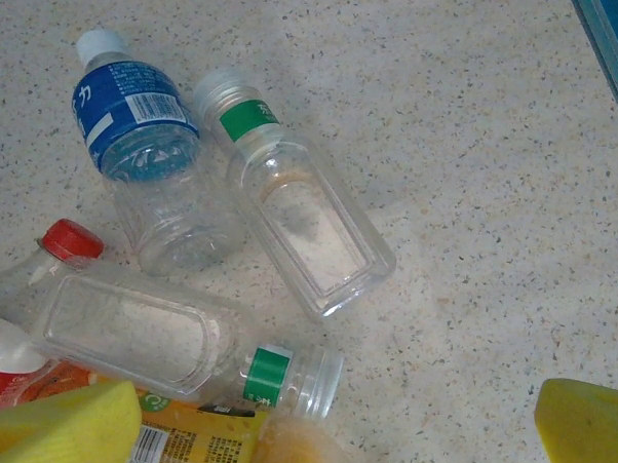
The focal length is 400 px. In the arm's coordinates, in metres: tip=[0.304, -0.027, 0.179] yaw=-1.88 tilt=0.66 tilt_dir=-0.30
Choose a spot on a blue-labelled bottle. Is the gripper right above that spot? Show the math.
Blue-labelled bottle: pixel (134, 123)
Where the gripper would land: (337, 362)
Gap right in the image ~ -0.111 m
Gap up in the image ~ 0.129 m
Image right, in the arm's axes = (cos(yaw), sin(yaw)) = (cos(-1.88), sin(-1.88)) = (-0.304, -0.953)
Image up, in the arm's axes = (-sin(yaw), cos(yaw)) = (0.953, -0.304)
Move = gap right * image right + gap up * image up = -0.111 * (-0.304, -0.953) + 0.129 * (0.953, -0.304) = (0.157, 0.067) m
New position = tip + move = (0.304, -0.027) + (0.157, 0.067) = (0.461, 0.040) m
Distance to move = sqrt(0.157**2 + 0.067**2) = 0.171 m
Lined up (within 0.02 m)? 0.171 >= 0.02, so no
